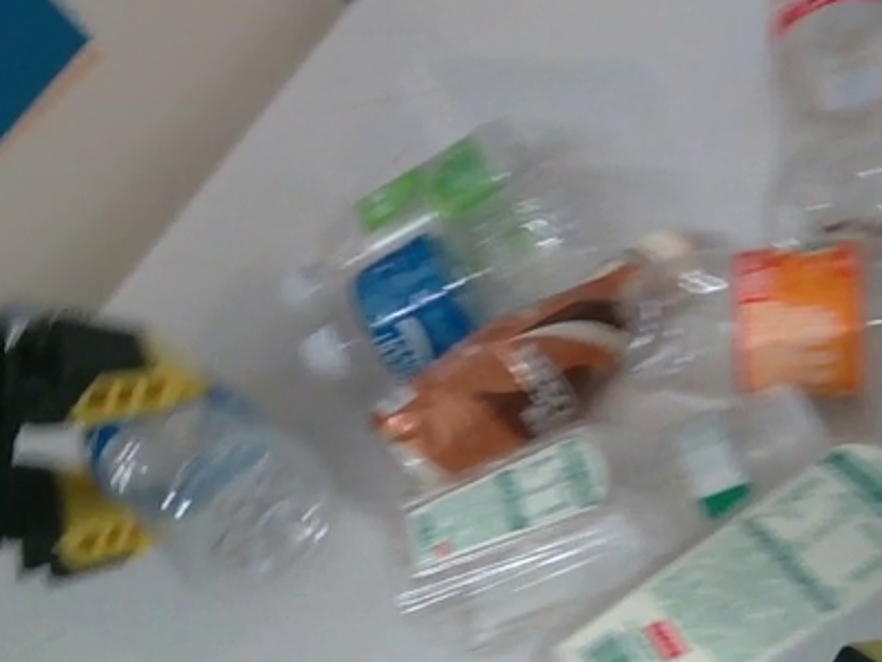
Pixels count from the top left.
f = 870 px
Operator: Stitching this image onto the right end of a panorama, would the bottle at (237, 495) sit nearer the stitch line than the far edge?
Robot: Yes
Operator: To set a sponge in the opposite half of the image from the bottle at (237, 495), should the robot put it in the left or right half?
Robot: Right
